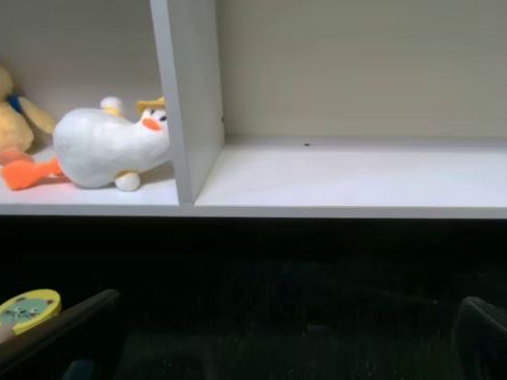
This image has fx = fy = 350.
Along the hand's own axes, what displacement gets it to the rattle at <18, 312>?
Left: 0.236m, down: 0.155m, forward: 0.132m.
